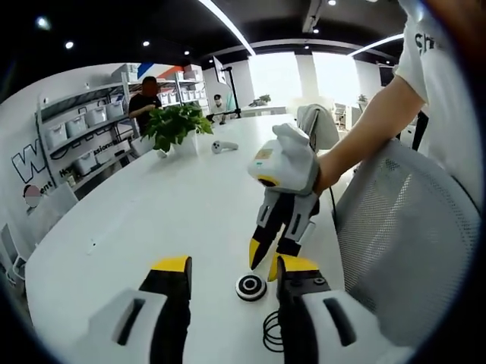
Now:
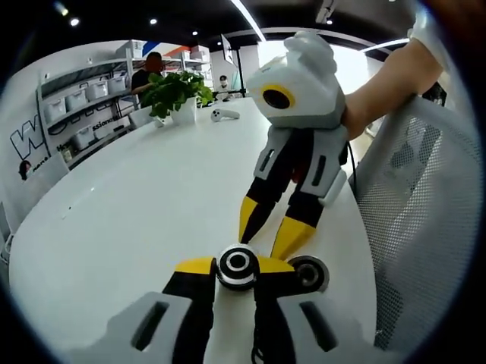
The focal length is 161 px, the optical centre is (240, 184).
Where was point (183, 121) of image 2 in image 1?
[185, 153]
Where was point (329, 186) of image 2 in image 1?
[301, 234]
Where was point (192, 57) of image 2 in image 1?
[186, 77]
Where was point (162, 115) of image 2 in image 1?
[165, 148]
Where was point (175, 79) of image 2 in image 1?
[175, 113]
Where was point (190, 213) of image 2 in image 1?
[211, 250]
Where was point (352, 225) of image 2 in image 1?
[330, 251]
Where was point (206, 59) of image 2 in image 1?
[199, 78]
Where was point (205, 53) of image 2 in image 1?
[198, 72]
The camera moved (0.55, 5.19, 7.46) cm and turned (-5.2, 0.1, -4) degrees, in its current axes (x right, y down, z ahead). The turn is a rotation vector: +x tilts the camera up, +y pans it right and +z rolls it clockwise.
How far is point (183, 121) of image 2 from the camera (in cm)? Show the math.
Same point in image 1: (185, 153)
Lens distortion: too large to triangulate
Depth by eye ≈ 71.2 cm
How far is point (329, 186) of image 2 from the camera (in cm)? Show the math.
Same point in image 1: (301, 234)
Lens distortion: too large to triangulate
Depth by eye ≈ 10.9 cm
